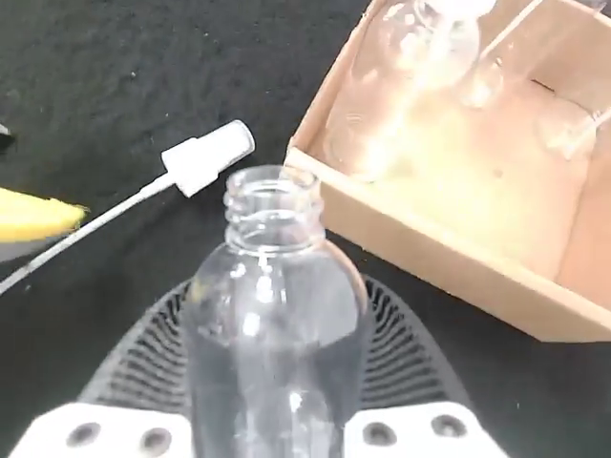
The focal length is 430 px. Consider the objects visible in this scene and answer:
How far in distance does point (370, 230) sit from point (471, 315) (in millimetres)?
73

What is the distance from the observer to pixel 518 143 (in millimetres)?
242

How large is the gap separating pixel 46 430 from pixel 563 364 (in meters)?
0.22

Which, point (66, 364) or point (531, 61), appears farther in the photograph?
point (531, 61)

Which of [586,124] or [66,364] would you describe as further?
[586,124]

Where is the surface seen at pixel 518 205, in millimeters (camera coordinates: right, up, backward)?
(116, 10, -231)

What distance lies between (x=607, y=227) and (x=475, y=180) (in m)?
0.06

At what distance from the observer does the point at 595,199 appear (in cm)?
22.7

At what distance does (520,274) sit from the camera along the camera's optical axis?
0.16 m

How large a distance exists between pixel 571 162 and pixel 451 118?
0.07 metres

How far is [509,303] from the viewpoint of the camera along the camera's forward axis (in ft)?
0.61

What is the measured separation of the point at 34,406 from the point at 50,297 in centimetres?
4.5

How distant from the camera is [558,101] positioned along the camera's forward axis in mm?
254

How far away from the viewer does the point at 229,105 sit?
0.734 feet

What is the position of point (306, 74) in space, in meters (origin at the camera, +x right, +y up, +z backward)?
(0.004, 0.080, -0.234)

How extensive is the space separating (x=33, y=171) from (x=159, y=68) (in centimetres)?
7.9

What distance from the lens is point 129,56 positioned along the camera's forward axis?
22.5 centimetres

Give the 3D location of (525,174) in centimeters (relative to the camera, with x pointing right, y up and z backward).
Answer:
(12.3, 2.7, -23.7)

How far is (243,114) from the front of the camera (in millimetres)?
223

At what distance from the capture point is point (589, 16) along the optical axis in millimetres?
210
